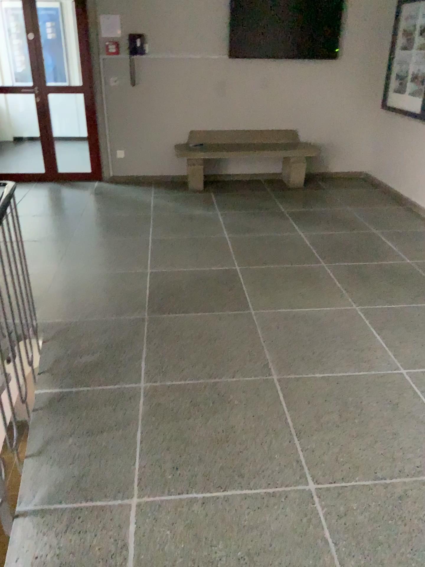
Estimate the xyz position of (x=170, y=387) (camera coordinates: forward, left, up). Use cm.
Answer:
(236, 21, -55)

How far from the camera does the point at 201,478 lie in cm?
186

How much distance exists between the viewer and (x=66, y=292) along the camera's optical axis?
128 inches

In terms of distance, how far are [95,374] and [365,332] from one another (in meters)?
1.59

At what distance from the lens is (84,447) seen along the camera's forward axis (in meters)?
2.00

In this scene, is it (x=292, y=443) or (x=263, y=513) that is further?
(x=292, y=443)

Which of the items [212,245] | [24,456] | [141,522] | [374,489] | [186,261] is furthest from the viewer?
[212,245]

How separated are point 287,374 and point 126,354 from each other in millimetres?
889

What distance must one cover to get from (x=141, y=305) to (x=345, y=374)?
4.49 ft

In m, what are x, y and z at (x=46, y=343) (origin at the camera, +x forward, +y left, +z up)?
(2.72, 0.96, -0.38)

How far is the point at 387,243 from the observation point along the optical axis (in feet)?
13.5

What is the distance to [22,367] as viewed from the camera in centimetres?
197

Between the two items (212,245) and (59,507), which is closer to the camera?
(59,507)

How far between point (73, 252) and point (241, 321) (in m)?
1.69

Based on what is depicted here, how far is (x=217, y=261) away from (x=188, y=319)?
91cm

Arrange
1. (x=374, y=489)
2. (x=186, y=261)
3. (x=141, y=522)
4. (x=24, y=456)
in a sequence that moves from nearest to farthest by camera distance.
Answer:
(x=141, y=522), (x=374, y=489), (x=24, y=456), (x=186, y=261)

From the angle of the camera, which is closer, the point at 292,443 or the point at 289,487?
the point at 289,487

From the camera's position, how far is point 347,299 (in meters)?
3.22

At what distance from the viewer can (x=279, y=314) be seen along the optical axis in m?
3.03

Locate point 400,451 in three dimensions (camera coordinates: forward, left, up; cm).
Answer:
(200, -80, -74)

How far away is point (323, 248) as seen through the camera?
4020 millimetres

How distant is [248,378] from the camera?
7.97ft

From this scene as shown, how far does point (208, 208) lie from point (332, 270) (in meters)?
1.76
